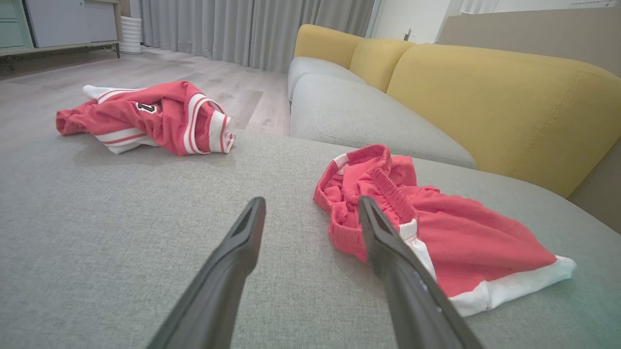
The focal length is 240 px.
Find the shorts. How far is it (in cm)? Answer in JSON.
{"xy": [436, 233], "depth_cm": 23.2}
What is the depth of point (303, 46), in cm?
256.2
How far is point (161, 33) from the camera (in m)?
3.131
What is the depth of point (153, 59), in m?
2.517
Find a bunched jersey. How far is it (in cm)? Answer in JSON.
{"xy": [145, 119], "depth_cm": 27.1}
